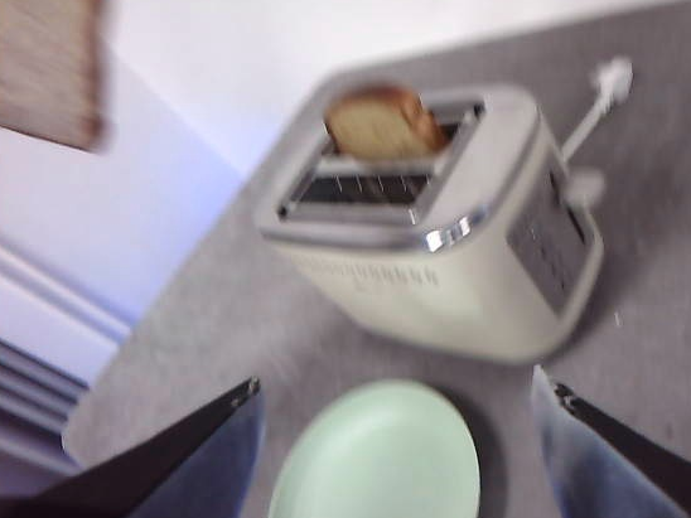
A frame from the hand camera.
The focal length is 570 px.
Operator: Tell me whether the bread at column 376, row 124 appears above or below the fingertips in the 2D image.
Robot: above
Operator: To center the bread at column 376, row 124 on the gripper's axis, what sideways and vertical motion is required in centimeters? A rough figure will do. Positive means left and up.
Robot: [2, 3]
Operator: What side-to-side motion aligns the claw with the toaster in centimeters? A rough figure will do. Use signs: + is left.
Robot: -4
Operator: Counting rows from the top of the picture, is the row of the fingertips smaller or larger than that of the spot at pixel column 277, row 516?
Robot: smaller
